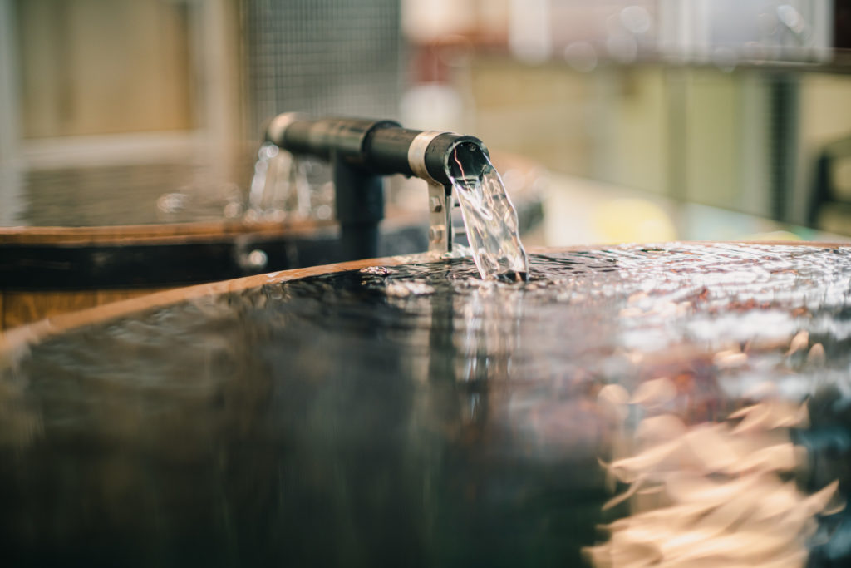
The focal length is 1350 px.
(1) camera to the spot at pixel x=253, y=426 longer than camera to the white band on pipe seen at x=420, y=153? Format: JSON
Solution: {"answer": false}
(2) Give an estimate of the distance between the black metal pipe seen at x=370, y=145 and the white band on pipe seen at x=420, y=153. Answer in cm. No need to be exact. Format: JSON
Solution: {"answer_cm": 19}
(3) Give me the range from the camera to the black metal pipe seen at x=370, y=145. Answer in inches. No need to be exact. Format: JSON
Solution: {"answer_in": 72}
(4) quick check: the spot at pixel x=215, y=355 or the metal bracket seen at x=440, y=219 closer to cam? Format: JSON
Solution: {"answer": "spot at pixel x=215, y=355"}
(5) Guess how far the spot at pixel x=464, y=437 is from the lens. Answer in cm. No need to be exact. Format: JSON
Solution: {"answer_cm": 124}
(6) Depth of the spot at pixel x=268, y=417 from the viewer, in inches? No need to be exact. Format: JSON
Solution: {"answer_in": 50}
